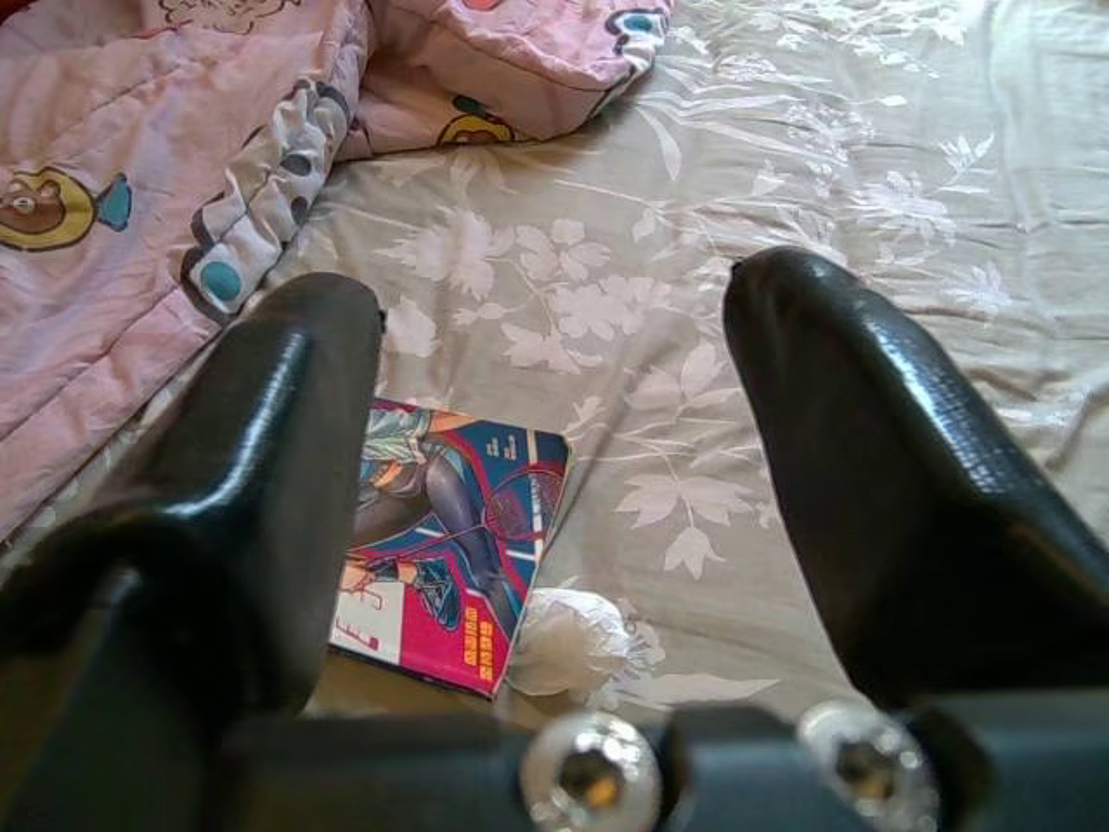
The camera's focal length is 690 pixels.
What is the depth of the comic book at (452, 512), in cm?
40.1
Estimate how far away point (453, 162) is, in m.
0.603
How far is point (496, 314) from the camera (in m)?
0.503
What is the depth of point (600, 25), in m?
0.695
